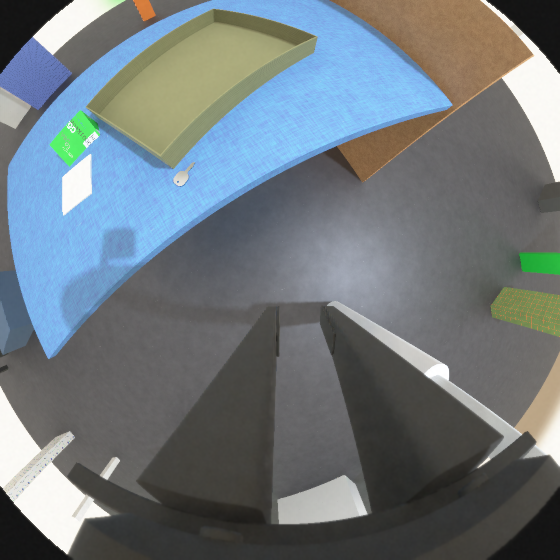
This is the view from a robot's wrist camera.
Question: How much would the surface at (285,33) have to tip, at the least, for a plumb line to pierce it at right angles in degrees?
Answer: 90 deg.

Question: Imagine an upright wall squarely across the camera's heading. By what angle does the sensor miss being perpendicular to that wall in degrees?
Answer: 5 deg.

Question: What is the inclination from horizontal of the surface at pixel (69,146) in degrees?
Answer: 54 deg.

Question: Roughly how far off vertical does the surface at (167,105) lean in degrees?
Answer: 90 deg.

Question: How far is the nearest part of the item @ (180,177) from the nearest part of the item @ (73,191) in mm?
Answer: 175mm.

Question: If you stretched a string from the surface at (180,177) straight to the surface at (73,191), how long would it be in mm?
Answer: 246mm.

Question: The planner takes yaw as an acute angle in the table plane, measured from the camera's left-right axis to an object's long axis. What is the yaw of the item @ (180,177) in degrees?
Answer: 52 deg.

